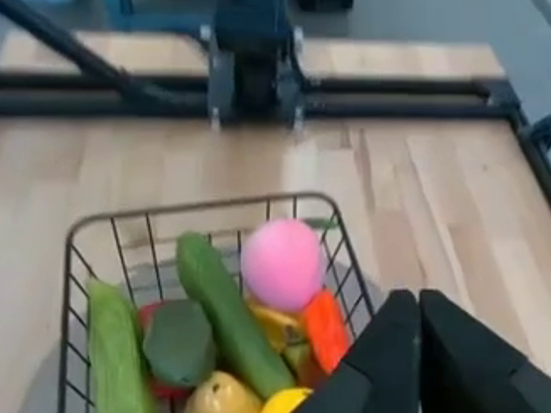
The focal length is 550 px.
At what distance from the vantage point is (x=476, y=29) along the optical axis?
8.934 feet

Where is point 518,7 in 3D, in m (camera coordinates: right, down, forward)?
(1.369, -1.124, 2.917)

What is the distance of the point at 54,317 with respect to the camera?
1.801 feet

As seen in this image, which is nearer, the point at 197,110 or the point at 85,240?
the point at 85,240

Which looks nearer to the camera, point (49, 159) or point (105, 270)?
point (105, 270)

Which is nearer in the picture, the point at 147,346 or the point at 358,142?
the point at 147,346

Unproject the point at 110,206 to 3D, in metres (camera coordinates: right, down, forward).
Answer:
(-0.184, 0.001, 0.646)

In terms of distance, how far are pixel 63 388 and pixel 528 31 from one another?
2999mm

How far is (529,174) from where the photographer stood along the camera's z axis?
0.703m

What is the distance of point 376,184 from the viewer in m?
0.682

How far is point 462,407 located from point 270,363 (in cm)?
38.0

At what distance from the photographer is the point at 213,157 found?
70.6 cm

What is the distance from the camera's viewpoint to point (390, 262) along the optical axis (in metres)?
0.599

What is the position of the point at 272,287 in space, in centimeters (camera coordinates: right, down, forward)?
(-0.1, 6.8, 45.8)

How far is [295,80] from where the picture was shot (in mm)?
750

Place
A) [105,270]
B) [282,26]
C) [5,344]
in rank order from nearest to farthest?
[5,344] < [105,270] < [282,26]

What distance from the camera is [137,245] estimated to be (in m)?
0.607

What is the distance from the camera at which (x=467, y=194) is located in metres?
0.673

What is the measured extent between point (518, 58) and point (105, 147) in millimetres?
2425

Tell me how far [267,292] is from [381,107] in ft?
1.317

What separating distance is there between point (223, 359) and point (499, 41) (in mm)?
2682

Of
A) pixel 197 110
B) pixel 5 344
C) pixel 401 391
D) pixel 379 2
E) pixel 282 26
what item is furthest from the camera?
pixel 379 2

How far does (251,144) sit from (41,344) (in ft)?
1.125
